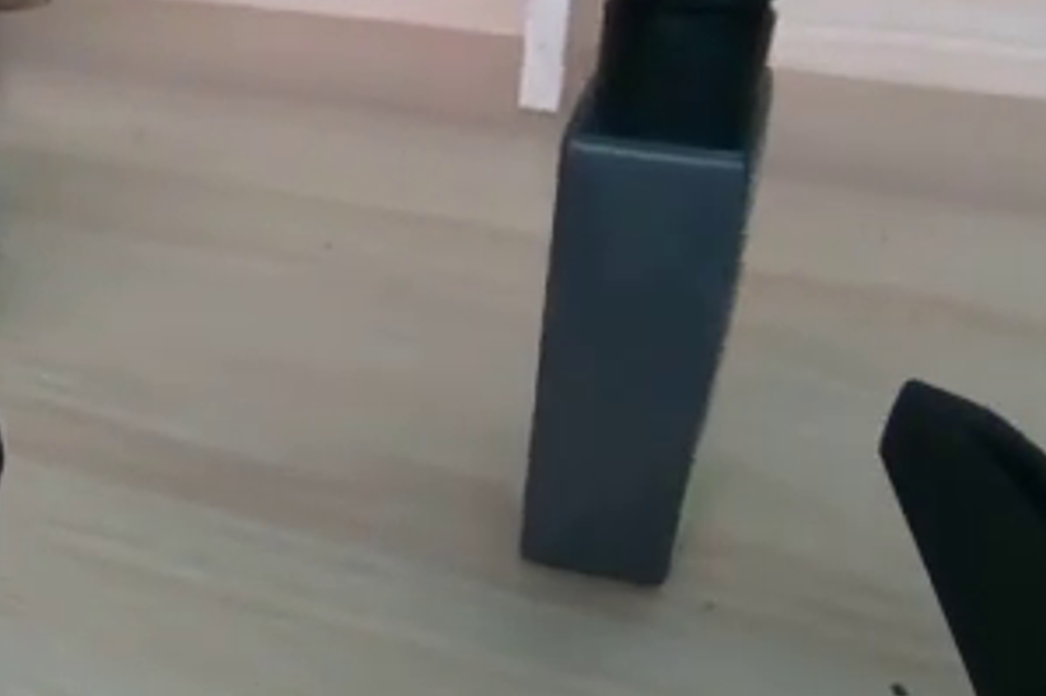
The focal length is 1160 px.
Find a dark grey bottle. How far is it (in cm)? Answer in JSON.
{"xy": [669, 117], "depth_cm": 20.2}
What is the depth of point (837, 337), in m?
0.34
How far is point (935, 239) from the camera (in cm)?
39.1
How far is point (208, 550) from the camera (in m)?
0.27
